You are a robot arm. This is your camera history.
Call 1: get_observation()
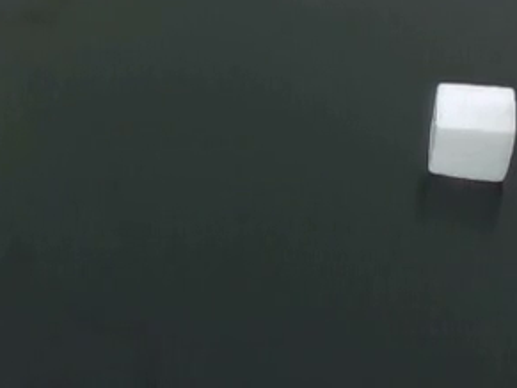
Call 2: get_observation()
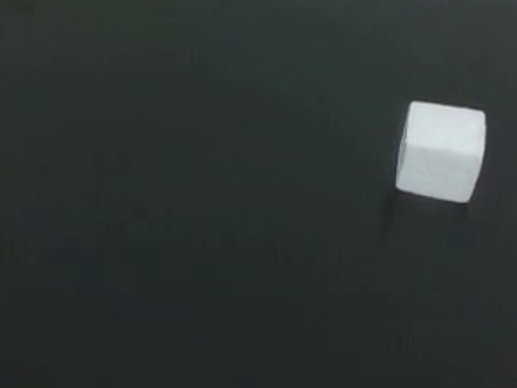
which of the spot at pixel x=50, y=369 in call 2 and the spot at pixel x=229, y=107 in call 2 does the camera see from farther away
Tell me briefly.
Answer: The spot at pixel x=229, y=107 in call 2 sits farther back.
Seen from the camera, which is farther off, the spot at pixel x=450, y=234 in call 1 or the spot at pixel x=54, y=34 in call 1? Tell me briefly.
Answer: The spot at pixel x=54, y=34 in call 1 is more distant.
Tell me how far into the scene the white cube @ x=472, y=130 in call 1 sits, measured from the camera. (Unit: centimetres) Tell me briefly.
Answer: The white cube @ x=472, y=130 in call 1 sits about 46.6 centimetres away.
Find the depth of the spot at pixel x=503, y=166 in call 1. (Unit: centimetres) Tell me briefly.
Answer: Approximately 47.3 centimetres.
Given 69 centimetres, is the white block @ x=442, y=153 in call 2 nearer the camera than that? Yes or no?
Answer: yes
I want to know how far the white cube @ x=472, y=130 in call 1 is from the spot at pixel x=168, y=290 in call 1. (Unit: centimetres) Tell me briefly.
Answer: Estimated: 15.0 centimetres.
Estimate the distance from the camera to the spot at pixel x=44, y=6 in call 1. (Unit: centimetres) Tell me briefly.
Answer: I'd estimate 58.0 centimetres.
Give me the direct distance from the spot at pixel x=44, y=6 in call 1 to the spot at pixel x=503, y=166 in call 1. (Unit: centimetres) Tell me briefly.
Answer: About 26.1 centimetres, straight-line.
